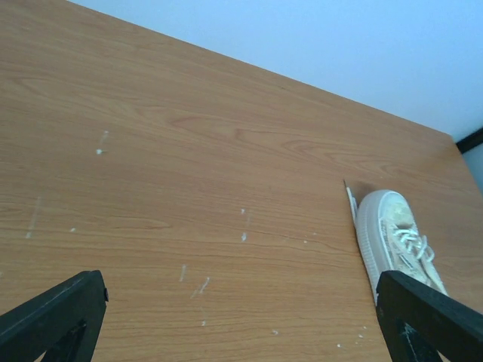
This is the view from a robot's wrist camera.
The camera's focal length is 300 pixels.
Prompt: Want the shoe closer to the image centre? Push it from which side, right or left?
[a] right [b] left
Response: a

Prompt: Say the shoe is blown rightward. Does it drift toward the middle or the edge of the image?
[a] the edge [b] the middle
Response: a

